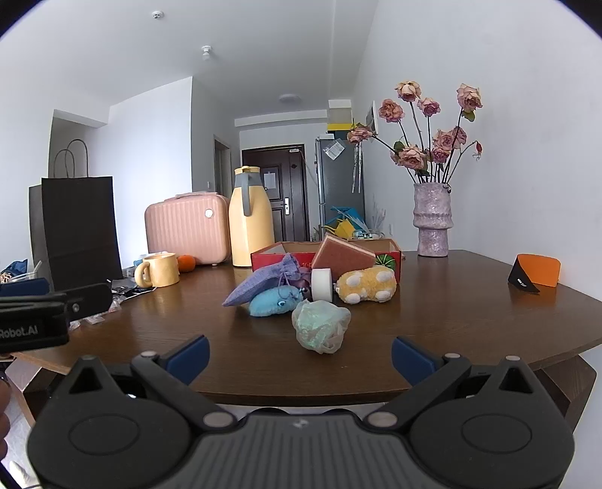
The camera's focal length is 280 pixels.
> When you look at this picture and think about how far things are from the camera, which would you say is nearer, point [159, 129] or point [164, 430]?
point [164, 430]
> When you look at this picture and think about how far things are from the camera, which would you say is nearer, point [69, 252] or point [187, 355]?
point [187, 355]
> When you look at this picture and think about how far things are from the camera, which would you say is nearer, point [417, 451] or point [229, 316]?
point [417, 451]
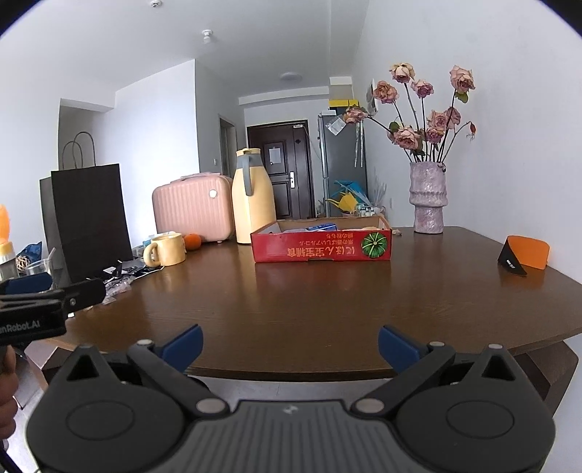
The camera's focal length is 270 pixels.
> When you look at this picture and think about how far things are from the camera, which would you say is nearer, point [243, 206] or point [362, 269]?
point [362, 269]
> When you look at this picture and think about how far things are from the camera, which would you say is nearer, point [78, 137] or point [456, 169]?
point [456, 169]
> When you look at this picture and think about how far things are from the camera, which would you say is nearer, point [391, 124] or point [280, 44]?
point [391, 124]
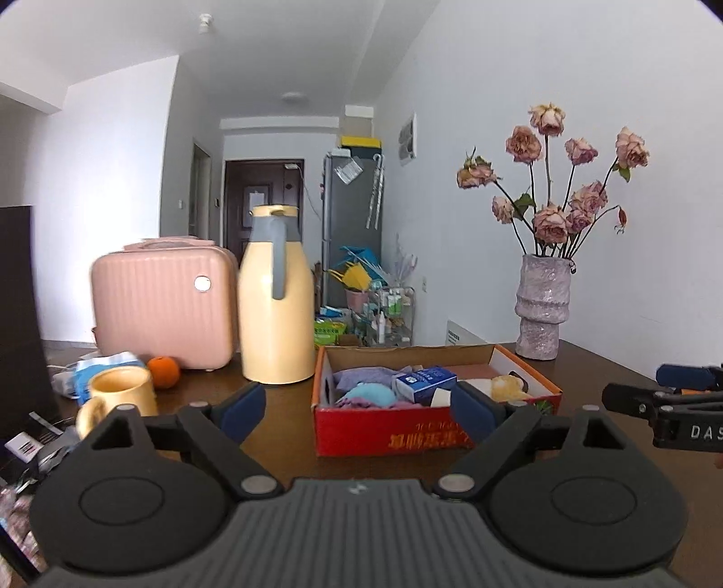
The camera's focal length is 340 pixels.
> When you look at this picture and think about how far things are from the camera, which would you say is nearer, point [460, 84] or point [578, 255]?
point [578, 255]
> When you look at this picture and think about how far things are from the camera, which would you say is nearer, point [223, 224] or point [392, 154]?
point [392, 154]
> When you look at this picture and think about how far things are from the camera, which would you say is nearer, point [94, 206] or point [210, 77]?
point [94, 206]
